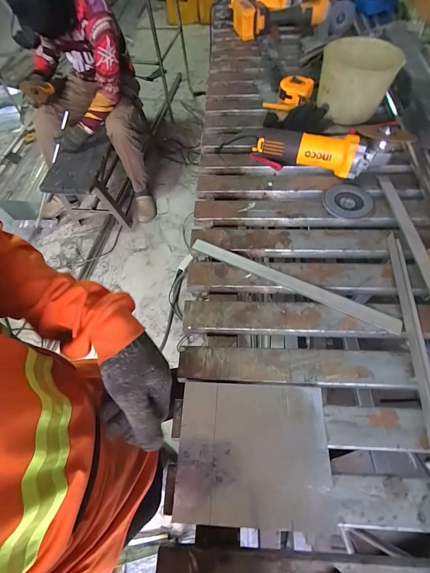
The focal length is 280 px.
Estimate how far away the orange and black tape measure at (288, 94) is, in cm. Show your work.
Opposite edges: (262, 106), (314, 81)
True size ≈ 14.6 cm
Size in the image = √((314 - 262)² + (106 - 81)²) = 58 px
Depth = focal length · true size / size in the image = 280 · 14.6 / 58 = 70.5 cm
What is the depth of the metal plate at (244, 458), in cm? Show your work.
Opposite edges: (178, 458), (329, 458)
True size ≈ 18.8 cm
Size in the image = 329 - 178 = 151 px
Depth = focal length · true size / size in the image = 280 · 18.8 / 151 = 34.9 cm
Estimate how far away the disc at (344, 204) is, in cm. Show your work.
Opposite edges: (322, 202), (374, 202)
True size ≈ 10.1 cm
Size in the image = 374 - 322 = 52 px
Depth = focal length · true size / size in the image = 280 · 10.1 / 52 = 54.4 cm
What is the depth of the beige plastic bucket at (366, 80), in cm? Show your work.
Opposite edges: (321, 64), (405, 63)
True size ≈ 19.4 cm
Size in the image = √((405 - 321)² + (64 - 63)²) = 84 px
Depth = focal length · true size / size in the image = 280 · 19.4 / 84 = 64.7 cm
